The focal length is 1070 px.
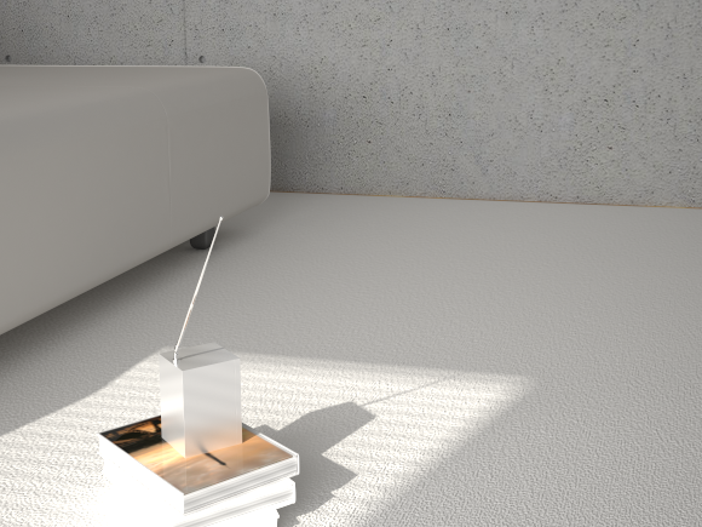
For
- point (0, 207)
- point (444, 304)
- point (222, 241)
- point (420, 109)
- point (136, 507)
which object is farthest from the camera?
point (420, 109)

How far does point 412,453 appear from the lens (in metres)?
1.82

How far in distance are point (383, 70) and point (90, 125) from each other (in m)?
1.66

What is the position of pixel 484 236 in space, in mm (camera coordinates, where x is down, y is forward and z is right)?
(-82, 3288, 410)

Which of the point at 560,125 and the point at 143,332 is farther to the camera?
the point at 560,125

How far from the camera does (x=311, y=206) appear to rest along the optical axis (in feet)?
12.4

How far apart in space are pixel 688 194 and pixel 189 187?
5.76ft

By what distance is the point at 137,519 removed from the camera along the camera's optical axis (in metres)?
1.57

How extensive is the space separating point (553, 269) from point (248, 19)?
5.53ft

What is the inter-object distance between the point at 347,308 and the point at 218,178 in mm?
660

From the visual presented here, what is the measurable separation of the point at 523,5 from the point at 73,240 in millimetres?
1942

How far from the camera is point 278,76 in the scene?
3977 mm

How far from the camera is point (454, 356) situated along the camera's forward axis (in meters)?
2.26

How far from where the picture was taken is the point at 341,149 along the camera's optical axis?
3.97 meters

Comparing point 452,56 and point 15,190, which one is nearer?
point 15,190

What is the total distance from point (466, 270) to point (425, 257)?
0.60 ft

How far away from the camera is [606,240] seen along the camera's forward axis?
10.5 feet

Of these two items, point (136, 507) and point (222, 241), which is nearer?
point (136, 507)

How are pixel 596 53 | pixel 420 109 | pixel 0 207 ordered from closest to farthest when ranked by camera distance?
pixel 0 207
pixel 596 53
pixel 420 109

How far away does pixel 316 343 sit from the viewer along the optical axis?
2.37 meters

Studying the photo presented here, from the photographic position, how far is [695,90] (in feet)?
11.6

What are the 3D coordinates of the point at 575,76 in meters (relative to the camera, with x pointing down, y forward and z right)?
(-0.64, 3.64, 0.78)

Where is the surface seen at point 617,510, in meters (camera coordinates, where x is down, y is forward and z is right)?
(0.36, 1.61, 0.39)
